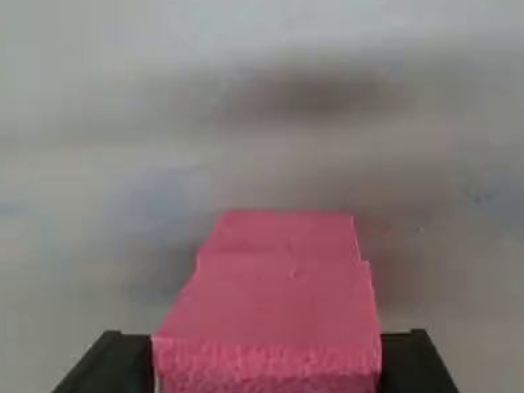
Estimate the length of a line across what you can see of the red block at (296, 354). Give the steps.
Actual size ≈ 5.5 cm
Edge pixels: (154, 354), (379, 354)
Size in pixels = 379 - 154 = 225 px
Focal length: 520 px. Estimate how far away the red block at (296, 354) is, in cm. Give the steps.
Distance from the camera = focal length × actual size / size in pixels = 520 × 5.5 / 225 = 12.7 cm
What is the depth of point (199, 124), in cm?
24.3
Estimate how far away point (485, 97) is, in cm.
23.7
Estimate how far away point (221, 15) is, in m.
0.232
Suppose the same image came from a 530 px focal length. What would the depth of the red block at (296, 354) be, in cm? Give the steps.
Distance from the camera = focal length × actual size / size in pixels = 530 × 5.5 / 225 = 13.0 cm
